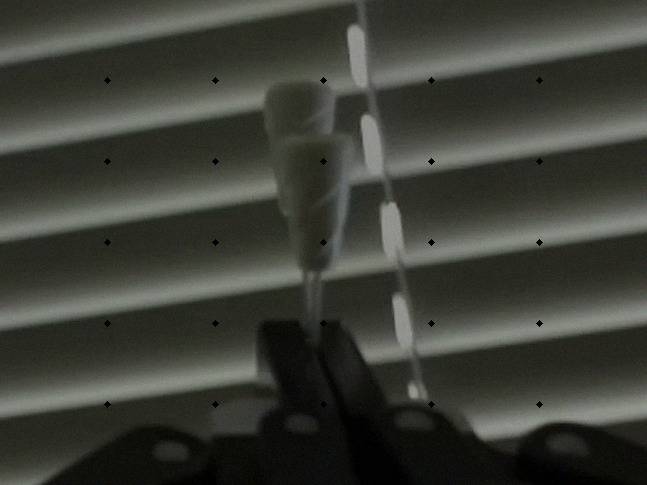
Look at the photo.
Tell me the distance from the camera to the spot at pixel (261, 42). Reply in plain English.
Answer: The distance from the camera to the spot at pixel (261, 42) is 21.5 centimetres.
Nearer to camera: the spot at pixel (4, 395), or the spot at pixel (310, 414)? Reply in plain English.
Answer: Between the spot at pixel (310, 414) and the spot at pixel (4, 395), the nearer to the camera turns out to be the spot at pixel (310, 414).
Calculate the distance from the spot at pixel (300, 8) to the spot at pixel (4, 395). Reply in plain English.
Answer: The estimated distance from the spot at pixel (4, 395) to the spot at pixel (300, 8) is 11.2 centimetres.
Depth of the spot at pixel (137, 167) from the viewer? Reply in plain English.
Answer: The camera sees the spot at pixel (137, 167) at a depth of 21.1 centimetres.
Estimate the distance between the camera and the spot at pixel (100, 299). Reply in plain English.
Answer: The distance from the camera to the spot at pixel (100, 299) is 21.0 centimetres.
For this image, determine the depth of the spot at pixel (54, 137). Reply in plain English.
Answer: In camera coordinates, the spot at pixel (54, 137) has a depth of 21.1 centimetres.
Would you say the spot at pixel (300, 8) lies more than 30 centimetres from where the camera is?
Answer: no
